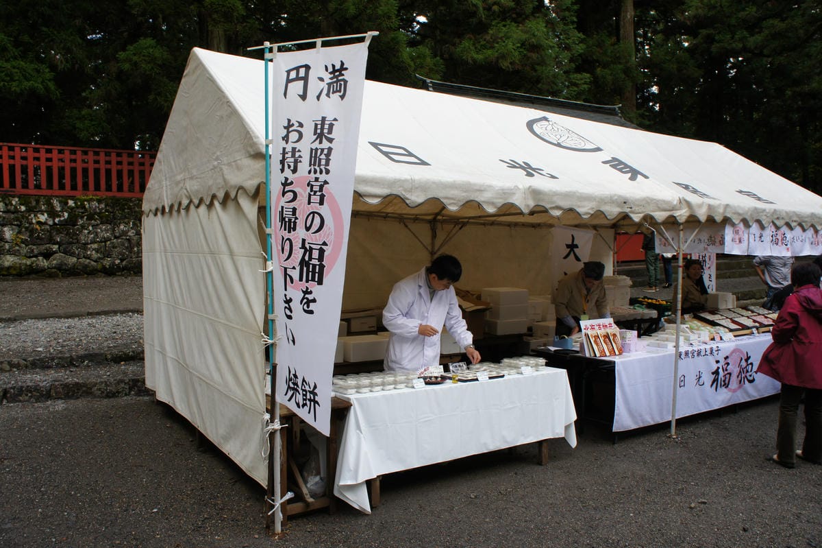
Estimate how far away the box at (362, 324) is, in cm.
595.1
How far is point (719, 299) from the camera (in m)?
7.40
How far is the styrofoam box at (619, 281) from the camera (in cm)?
864.5
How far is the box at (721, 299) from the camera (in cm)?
747.7
